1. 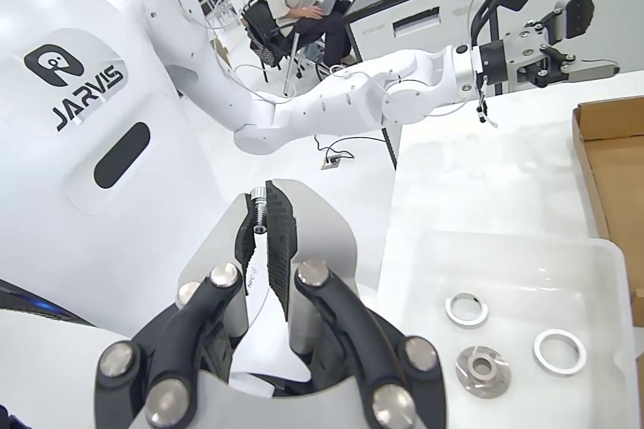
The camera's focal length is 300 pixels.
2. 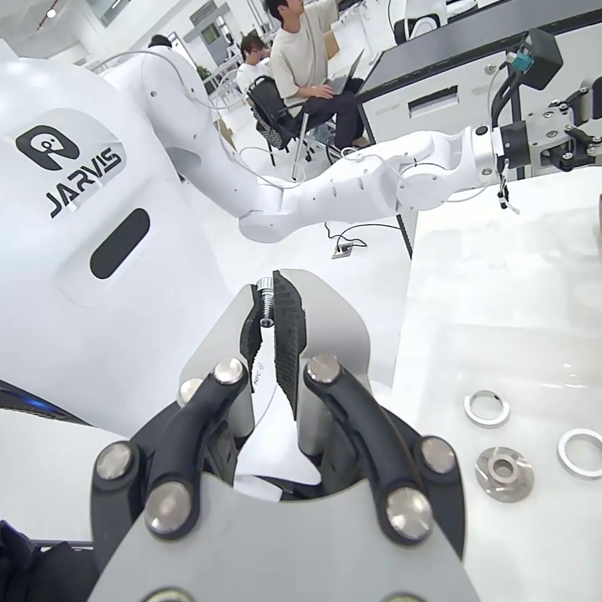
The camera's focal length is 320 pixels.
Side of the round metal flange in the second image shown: right.
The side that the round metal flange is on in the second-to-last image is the right.
